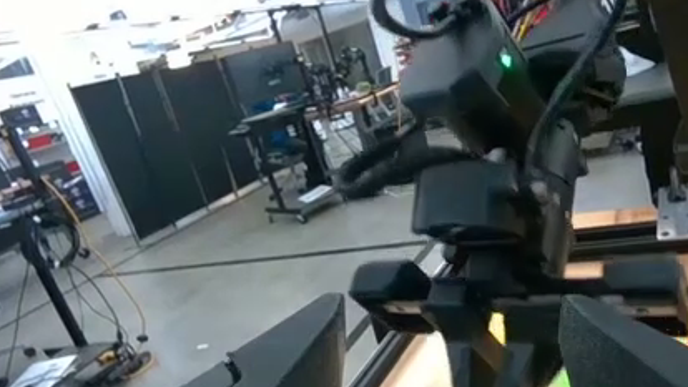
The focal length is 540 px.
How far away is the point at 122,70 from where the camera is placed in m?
5.25

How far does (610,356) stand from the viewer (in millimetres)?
79

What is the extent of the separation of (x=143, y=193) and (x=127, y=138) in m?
0.52

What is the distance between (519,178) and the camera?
10.48 inches

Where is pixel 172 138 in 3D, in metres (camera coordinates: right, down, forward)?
(-1.621, -0.516, 5.392)

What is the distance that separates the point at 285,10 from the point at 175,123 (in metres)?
1.58

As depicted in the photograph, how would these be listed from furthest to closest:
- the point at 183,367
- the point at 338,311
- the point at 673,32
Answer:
1. the point at 183,367
2. the point at 673,32
3. the point at 338,311

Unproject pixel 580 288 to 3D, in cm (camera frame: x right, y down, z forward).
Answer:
(11.9, 4.8, 25.7)

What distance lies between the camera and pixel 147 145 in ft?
17.30

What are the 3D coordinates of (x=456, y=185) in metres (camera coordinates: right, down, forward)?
(0.057, -0.004, 0.268)

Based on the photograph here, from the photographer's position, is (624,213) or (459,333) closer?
(459,333)

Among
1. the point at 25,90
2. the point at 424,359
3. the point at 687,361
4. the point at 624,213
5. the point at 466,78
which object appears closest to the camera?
the point at 687,361

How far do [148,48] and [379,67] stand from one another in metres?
2.21

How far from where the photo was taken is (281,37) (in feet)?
18.42

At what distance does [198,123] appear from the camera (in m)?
5.49

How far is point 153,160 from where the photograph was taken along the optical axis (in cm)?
529.5

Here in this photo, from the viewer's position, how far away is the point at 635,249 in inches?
49.83

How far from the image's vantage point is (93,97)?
501.7 cm

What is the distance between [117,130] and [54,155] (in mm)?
567

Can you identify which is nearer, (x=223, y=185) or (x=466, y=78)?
(x=466, y=78)

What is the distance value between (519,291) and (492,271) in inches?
0.65

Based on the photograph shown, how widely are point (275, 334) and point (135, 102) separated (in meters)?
5.52

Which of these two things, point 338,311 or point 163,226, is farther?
point 163,226
